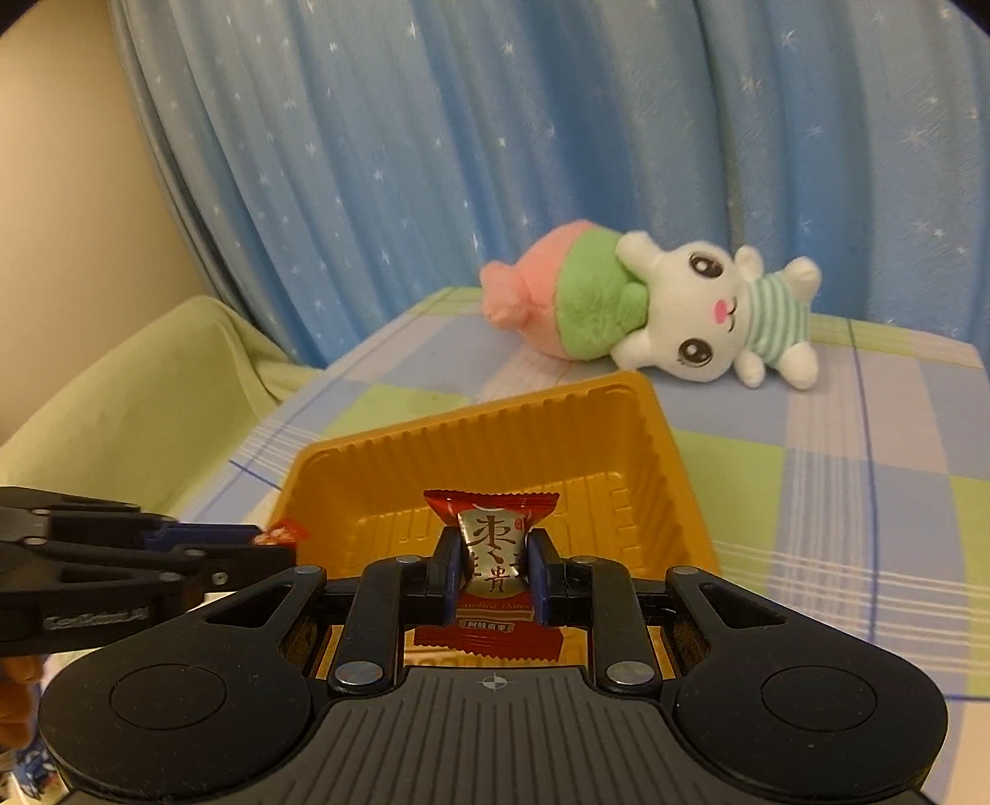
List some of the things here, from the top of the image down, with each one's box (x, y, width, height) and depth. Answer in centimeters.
- white plush toy: [611, 232, 210, 157]; 33.9 cm
- light green chair: [0, 297, 318, 217]; 103.3 cm
- orange plastic bin: [272, 372, 446, 206]; 31.8 cm

